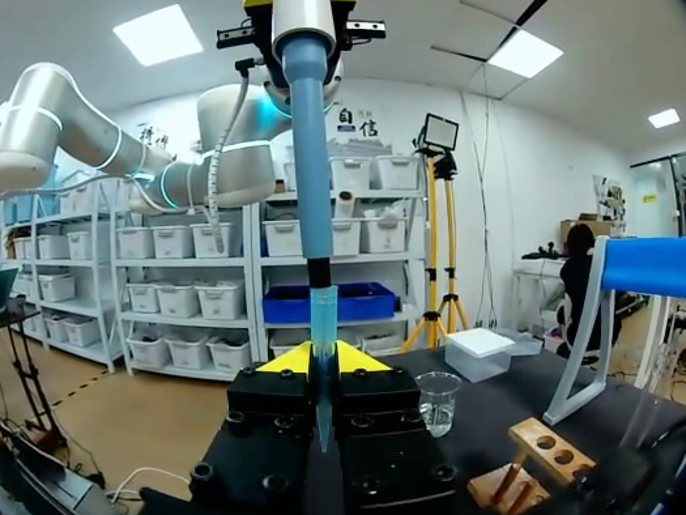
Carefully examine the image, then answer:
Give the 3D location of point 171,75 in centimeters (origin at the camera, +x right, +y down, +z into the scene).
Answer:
(-151.3, -162.5, 170.6)

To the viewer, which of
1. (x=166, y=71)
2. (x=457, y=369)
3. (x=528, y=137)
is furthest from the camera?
(x=528, y=137)

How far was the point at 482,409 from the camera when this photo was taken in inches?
14.00

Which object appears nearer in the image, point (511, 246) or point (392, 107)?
point (392, 107)

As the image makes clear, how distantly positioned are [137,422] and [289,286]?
156.3 cm

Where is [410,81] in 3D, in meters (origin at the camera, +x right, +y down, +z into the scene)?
(0.705, -1.727, 2.279)

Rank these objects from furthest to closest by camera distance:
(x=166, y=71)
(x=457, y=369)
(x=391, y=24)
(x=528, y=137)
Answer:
(x=528, y=137) → (x=166, y=71) → (x=391, y=24) → (x=457, y=369)

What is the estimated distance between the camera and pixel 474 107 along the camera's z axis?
7.795 ft

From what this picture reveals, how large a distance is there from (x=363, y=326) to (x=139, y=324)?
1999 mm

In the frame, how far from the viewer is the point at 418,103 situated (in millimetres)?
2309

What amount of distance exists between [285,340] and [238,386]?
1.99 metres

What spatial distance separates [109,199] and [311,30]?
259.0cm

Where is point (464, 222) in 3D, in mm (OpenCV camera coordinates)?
(1140, -312, 2392)

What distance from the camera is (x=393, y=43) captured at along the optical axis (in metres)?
1.70

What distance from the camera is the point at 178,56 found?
1.48 meters

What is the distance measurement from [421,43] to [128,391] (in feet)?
11.54

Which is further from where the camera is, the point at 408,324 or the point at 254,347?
the point at 408,324

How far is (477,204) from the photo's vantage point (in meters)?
2.40

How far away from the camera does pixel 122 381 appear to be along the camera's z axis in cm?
148.3

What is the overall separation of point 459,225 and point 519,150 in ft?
4.17

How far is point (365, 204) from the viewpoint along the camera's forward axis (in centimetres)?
213.7

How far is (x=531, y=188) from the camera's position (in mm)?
2497

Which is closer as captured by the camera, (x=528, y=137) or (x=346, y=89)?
(x=346, y=89)
